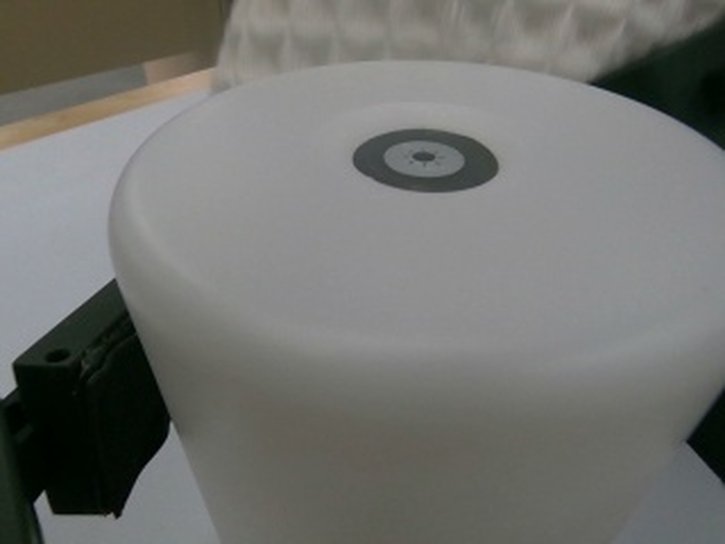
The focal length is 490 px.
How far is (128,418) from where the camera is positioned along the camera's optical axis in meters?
0.074

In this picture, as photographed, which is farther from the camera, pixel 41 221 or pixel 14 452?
pixel 41 221

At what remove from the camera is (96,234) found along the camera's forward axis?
26.5cm

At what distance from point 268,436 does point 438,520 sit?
0.072 feet

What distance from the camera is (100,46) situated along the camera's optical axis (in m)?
1.497

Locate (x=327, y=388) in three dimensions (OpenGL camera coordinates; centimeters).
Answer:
(-0.3, -1.1, -4.7)

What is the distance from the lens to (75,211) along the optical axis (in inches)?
11.12

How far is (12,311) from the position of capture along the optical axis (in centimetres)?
21.7

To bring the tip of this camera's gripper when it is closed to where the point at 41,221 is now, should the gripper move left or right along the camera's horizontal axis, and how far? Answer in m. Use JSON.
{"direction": "left", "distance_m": 0.189}

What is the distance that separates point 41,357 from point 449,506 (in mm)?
57

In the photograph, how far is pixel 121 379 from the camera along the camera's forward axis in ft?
0.236

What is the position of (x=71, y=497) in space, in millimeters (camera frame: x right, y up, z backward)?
(-43, -34, -72)

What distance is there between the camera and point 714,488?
0.168m

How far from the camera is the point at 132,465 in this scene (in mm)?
78

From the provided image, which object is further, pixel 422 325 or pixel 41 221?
pixel 41 221

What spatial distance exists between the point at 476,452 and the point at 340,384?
1.6cm

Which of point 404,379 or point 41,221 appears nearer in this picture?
point 404,379

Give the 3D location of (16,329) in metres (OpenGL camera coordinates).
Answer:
(-0.150, -0.025, -0.210)

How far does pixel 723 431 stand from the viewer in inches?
2.94

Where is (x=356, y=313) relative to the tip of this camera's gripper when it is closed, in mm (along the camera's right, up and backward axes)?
(-8, 3, 66)

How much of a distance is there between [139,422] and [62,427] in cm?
1.2

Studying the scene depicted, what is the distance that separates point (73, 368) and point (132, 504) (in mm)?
115

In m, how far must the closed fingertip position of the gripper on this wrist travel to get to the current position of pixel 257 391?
0.066

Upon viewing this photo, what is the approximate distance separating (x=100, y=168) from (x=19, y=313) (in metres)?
0.140
